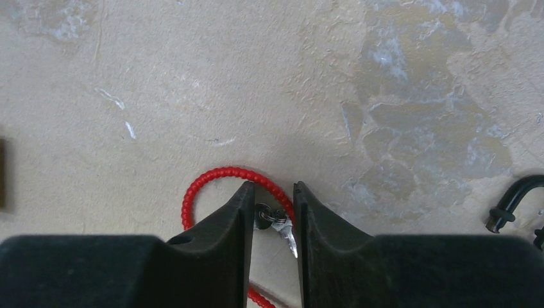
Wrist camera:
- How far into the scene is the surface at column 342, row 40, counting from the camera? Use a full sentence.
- The surface at column 342, row 40 appears at a camera distance of 13.6 cm.
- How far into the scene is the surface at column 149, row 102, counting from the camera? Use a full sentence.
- The surface at column 149, row 102 appears at a camera distance of 14.3 cm.
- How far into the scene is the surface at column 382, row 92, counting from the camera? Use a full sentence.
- The surface at column 382, row 92 appears at a camera distance of 14.1 cm.
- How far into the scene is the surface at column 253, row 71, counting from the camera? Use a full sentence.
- The surface at column 253, row 71 appears at a camera distance of 14.0 cm.
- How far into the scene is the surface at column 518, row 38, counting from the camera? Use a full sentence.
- The surface at column 518, row 38 appears at a camera distance of 13.5 cm.
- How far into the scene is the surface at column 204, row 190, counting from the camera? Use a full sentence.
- The surface at column 204, row 190 appears at a camera distance of 15.3 cm.
